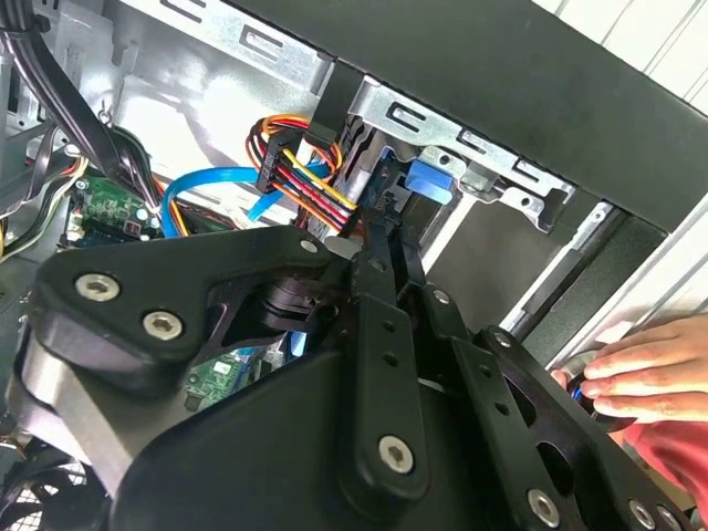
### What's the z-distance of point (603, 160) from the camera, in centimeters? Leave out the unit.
14.0

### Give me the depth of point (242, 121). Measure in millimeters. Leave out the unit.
297

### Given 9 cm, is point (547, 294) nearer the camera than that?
nope

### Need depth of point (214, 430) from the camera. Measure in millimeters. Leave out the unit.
62

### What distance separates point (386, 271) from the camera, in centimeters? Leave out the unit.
12.0

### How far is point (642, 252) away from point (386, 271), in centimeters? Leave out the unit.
10.2

